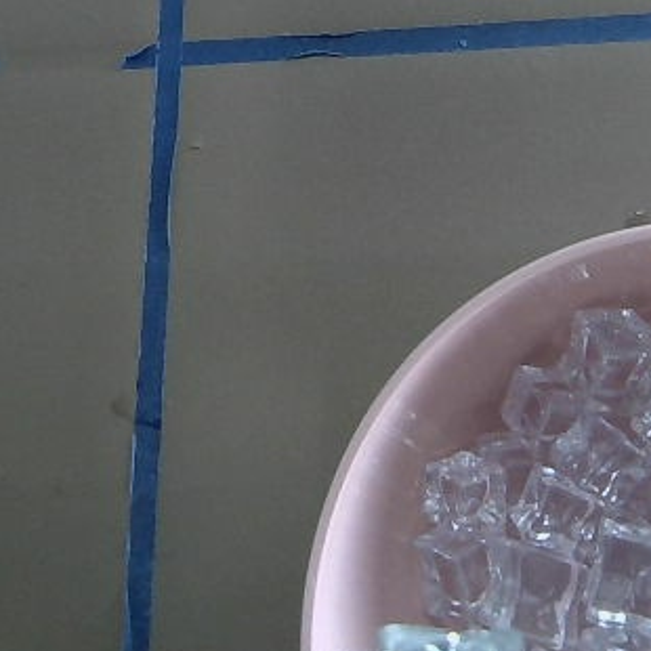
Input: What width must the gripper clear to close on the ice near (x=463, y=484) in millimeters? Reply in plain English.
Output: The ice near (x=463, y=484): about 24 mm.
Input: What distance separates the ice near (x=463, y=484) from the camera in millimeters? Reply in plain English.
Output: 289 mm.
